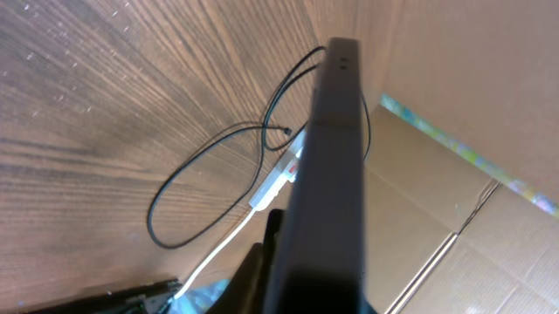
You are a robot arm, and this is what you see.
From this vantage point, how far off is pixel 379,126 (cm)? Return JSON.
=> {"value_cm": 100.3}
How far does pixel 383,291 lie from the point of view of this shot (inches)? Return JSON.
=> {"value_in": 34.0}
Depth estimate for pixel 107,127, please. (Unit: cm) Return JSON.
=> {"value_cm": 24.4}
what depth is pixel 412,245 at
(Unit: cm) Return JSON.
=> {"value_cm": 88.0}
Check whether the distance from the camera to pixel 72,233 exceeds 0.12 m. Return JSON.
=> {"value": true}
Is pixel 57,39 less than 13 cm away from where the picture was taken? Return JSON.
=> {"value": false}
